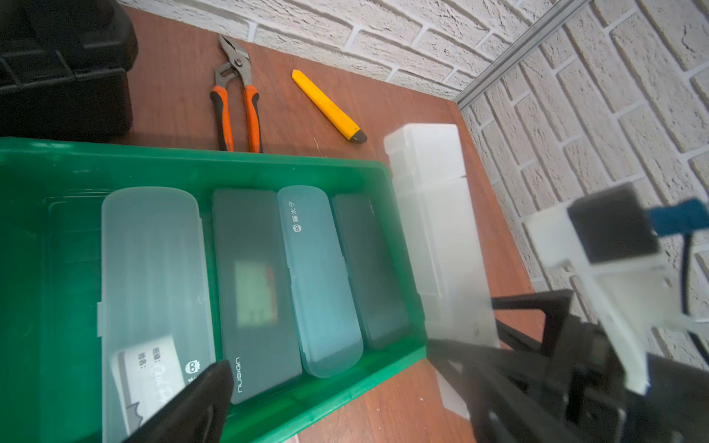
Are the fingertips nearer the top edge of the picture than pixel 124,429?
Yes.
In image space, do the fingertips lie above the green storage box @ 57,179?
No.
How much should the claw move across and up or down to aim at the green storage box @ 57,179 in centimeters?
Left by 23.5 centimeters, then up by 3.2 centimeters.
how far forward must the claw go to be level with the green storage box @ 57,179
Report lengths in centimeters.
13.2 centimeters.
